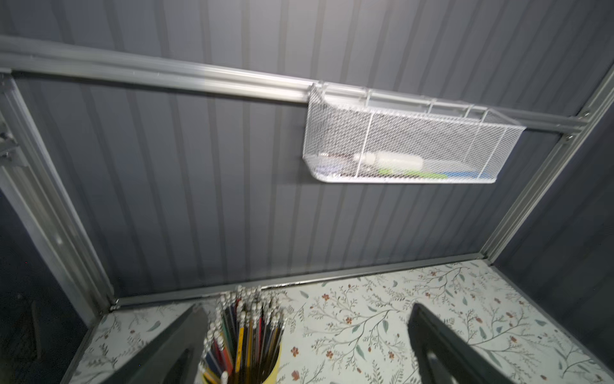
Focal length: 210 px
Checking the spot at pixel (301, 345) against the spot at pixel (548, 204), the one with less depth is the spot at pixel (301, 345).
In this image, the depth of the spot at pixel (501, 191) is roughly 66.2 centimetres.
The spot at pixel (124, 88) sits 30.9 centimetres from the camera.
